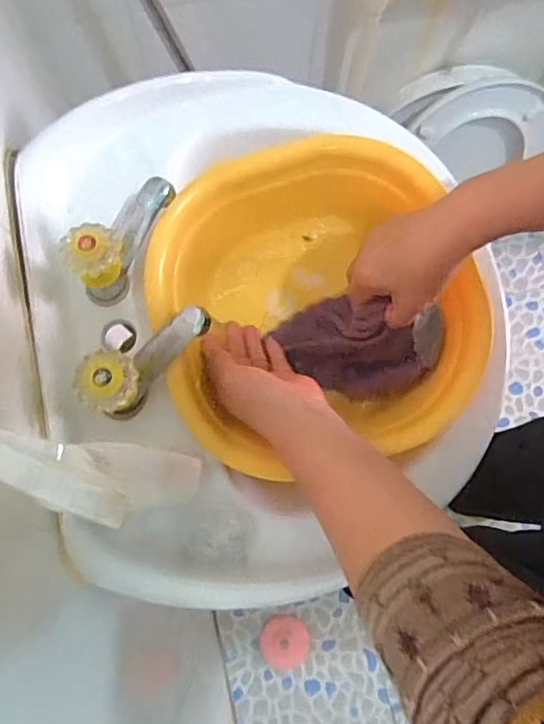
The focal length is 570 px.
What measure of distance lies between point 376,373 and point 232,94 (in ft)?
0.985

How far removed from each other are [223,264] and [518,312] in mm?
921

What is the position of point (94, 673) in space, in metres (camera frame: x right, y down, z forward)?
(-0.315, 0.553, 1.010)

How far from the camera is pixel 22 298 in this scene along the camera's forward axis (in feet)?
1.547

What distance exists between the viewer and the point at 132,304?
1.664 ft

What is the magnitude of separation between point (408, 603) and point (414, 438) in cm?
18.0

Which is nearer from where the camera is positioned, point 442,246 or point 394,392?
point 442,246

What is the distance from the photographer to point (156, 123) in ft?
1.774

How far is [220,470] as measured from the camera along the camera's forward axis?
0.474 metres

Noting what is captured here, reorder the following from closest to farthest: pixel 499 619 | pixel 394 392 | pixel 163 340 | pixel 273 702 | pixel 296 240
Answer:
pixel 499 619 < pixel 163 340 < pixel 394 392 < pixel 296 240 < pixel 273 702

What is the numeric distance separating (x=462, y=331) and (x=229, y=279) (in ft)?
0.763

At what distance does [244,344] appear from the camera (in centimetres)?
54.0

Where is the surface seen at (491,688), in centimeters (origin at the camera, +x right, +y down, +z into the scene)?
(9.8, 14.6, 25.4)

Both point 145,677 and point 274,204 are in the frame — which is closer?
point 274,204

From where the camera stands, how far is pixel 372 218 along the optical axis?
1.874ft

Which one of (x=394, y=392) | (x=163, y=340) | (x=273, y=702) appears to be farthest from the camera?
(x=273, y=702)

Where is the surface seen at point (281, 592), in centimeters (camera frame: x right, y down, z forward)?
(0.8, 17.7, 43.9)

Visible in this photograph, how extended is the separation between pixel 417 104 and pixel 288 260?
1.832 ft

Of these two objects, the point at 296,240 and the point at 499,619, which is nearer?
the point at 499,619

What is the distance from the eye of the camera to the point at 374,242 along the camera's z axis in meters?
0.428

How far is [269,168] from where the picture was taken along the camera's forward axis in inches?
19.55

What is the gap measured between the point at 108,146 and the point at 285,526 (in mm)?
380

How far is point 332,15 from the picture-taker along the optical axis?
81.2 centimetres
